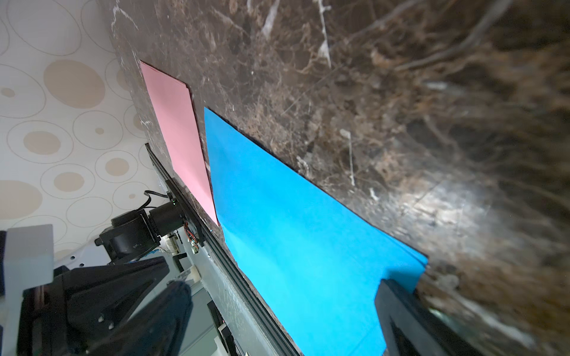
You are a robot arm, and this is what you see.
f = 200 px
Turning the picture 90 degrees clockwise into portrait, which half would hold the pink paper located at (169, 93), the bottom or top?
Top.
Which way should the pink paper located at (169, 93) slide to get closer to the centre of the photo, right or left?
Right.
